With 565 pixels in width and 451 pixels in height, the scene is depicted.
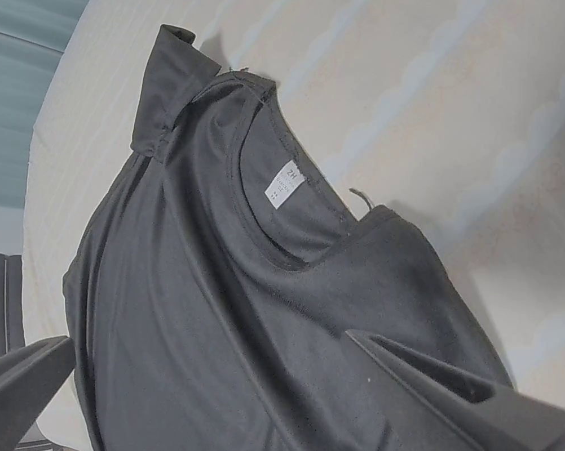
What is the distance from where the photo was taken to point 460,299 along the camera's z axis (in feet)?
0.456

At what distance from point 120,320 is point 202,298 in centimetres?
16.9

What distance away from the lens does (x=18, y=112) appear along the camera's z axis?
1.230m

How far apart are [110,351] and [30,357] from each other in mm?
359

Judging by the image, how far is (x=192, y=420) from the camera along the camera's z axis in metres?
0.249

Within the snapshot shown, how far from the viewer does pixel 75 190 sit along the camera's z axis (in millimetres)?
498

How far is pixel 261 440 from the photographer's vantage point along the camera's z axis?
0.664 feet

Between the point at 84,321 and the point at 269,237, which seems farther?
the point at 84,321

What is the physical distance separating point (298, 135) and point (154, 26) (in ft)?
1.167

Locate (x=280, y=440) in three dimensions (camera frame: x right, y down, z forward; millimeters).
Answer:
(7, 156, 193)

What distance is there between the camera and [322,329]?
187mm

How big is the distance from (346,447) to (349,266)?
116mm

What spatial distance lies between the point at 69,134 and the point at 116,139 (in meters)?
0.354

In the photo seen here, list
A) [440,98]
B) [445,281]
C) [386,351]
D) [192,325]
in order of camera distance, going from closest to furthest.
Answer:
[386,351] → [445,281] → [440,98] → [192,325]

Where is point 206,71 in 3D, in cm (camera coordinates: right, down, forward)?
(-6.5, -14.1, 23.8)

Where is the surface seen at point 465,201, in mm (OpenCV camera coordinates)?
(100, -11, 152)

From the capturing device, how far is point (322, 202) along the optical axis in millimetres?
199

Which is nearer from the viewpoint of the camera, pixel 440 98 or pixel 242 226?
pixel 440 98

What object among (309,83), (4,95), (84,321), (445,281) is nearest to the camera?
(445,281)

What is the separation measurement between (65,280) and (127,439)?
32.7 centimetres

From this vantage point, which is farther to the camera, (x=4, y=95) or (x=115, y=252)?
(x=4, y=95)

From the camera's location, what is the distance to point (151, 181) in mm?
313

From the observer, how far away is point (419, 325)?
5.82 inches
